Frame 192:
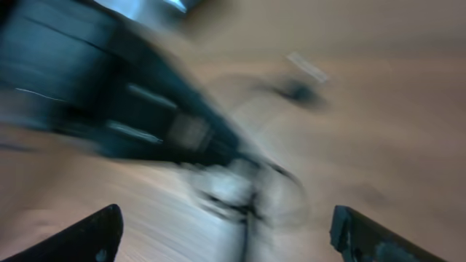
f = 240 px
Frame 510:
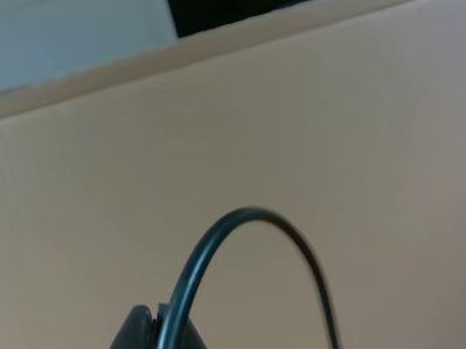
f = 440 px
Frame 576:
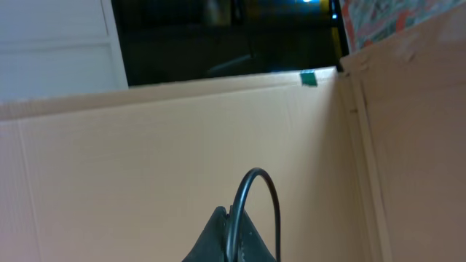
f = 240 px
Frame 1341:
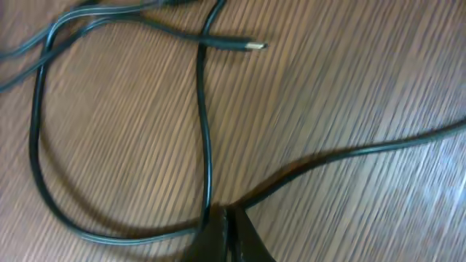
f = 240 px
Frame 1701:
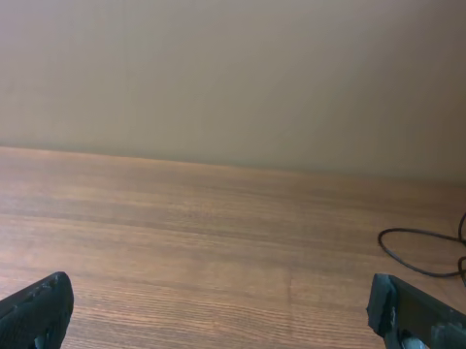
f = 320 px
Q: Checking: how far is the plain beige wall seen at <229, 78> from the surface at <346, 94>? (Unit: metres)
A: Approximately 0.219 m.
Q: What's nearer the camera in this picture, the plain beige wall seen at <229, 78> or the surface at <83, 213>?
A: The surface at <83, 213>.
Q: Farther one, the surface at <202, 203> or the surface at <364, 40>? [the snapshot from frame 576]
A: The surface at <364, 40>.
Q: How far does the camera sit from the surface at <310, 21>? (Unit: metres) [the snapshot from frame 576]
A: Approximately 2.510 m.
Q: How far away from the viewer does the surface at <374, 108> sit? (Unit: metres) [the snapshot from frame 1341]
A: Approximately 0.104 m.
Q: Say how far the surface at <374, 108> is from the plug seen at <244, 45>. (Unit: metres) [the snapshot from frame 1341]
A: Approximately 0.065 m.
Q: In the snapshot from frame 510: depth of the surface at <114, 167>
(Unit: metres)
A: Approximately 0.543 m.
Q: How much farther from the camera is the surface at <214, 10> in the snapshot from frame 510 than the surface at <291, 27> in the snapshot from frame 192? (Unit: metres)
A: 1.603 m.
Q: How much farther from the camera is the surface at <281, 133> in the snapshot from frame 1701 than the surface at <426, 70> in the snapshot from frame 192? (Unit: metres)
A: 0.244 m.
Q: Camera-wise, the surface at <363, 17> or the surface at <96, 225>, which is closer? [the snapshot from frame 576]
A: The surface at <96, 225>.
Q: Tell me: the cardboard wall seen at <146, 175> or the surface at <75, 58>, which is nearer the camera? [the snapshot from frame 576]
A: The cardboard wall seen at <146, 175>.
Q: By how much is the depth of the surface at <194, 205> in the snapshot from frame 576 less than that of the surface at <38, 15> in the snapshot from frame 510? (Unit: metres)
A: 1.496 m.
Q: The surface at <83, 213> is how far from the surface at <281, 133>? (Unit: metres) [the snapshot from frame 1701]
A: Approximately 0.383 m.
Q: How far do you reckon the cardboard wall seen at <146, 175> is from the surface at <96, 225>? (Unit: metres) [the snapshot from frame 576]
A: Approximately 0.127 m.
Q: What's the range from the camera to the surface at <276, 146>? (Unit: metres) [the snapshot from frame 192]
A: Approximately 0.431 m.
